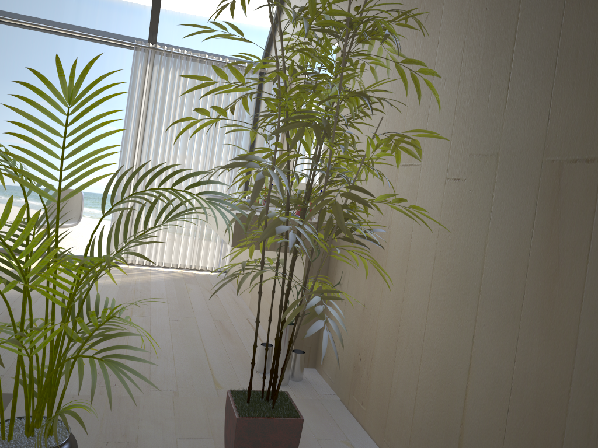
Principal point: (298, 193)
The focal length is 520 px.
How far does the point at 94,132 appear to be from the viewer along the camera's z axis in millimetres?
14390

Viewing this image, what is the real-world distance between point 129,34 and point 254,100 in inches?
432

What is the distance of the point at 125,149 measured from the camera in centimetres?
479

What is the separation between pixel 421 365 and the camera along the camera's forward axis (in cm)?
176

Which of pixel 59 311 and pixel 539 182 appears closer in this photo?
pixel 539 182

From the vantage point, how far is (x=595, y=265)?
1.14 m

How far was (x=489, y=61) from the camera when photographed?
63.6 inches

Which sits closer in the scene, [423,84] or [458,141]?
[458,141]

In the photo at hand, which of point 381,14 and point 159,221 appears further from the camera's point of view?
point 159,221

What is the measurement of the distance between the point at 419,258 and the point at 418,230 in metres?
0.11

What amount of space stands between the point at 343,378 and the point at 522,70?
1.57 m

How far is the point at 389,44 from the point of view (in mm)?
1645

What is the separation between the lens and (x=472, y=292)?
61.0 inches

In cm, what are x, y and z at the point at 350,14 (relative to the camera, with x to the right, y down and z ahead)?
(12, -43, 123)

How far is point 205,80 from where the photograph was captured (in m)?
1.42

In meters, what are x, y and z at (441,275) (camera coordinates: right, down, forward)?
(0.47, 0.27, 1.72)

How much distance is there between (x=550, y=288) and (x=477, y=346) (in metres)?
0.33

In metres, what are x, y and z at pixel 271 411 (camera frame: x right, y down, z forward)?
(-0.08, 0.64, 1.51)

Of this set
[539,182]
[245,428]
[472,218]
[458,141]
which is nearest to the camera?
[539,182]

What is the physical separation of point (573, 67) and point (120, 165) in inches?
167

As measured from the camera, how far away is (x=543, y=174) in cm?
133

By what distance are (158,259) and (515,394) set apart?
4095 mm

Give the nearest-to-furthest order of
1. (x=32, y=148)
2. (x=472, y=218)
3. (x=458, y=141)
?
(x=472, y=218)
(x=458, y=141)
(x=32, y=148)
